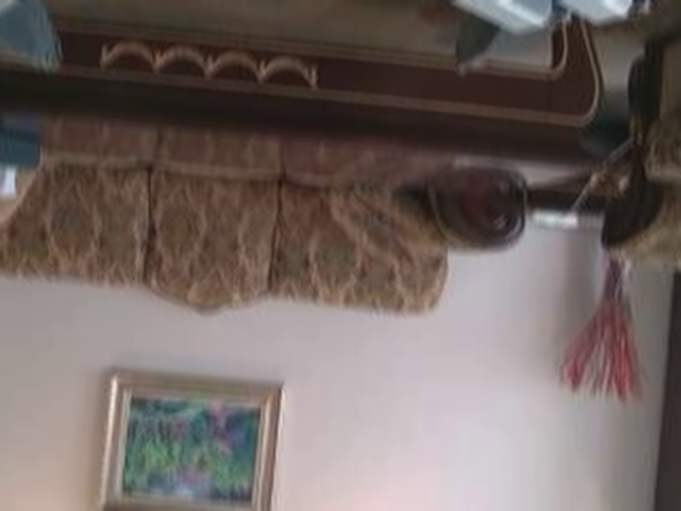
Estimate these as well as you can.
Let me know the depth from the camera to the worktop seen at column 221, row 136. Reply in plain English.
The worktop seen at column 221, row 136 sits about 172 centimeters away.
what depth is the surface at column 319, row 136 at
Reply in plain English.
Its depth is about 169 centimeters.
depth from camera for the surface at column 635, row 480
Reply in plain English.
393 centimeters from the camera.
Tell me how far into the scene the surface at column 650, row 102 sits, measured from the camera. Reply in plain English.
Around 243 centimeters.
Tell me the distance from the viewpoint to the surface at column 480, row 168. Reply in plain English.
Approximately 191 centimeters.
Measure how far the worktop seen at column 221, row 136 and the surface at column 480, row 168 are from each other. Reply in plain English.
60 centimeters or so.
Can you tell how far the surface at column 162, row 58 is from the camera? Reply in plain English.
169 centimeters.
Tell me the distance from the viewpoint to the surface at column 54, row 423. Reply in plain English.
The depth is 367 centimeters.
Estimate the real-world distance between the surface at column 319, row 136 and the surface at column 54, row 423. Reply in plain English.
Estimated: 253 centimeters.
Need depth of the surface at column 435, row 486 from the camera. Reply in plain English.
It's roughly 384 centimeters from the lens.
